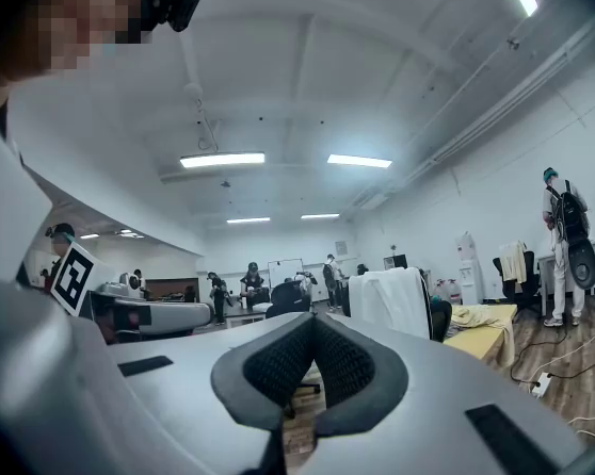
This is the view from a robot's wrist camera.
Query: What's farther from the viewpoint: the white garment at (x=396, y=300) or point (x=358, y=222)?
Result: point (x=358, y=222)
Query: How far back from the lens is point (x=294, y=231)? Use meters. Digits only.
Result: 6.32
Query: If I'm looking through this camera, how far away is point (x=344, y=117)? Use meters. Digits only.
Result: 2.61
Query: Does point (x=256, y=187) appear deeper in the image than point (x=208, y=222)?
Result: no
Query: From where this photo was taken, how far away is point (x=457, y=236)? Use meters. Digits only.
Result: 2.39
Query: Work out how far point (x=389, y=110) is from the camera's viewpoint. Use meters. Digits only.
Result: 2.35
